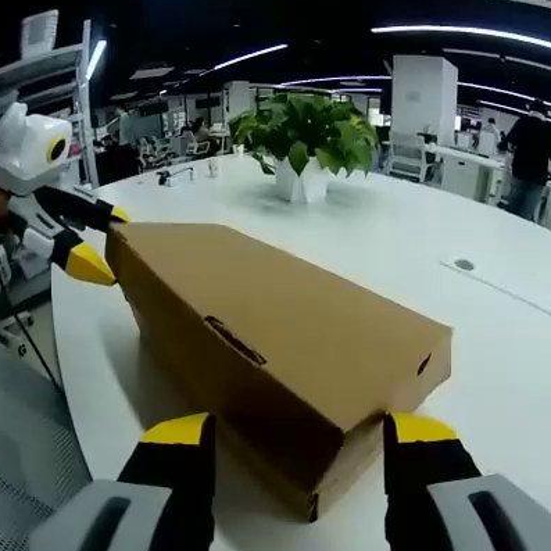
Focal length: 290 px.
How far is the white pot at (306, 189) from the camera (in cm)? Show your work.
Physical size ≈ 13.7 cm
Opposite edges: (276, 180), (328, 180)
Apparent size = 328 - 276 = 52 px
Depth = focal length * physical size / apparent size = 290 * 13.7 / 52 = 76.4 cm
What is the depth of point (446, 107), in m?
4.215
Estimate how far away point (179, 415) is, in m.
0.236
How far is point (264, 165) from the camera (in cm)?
81.4
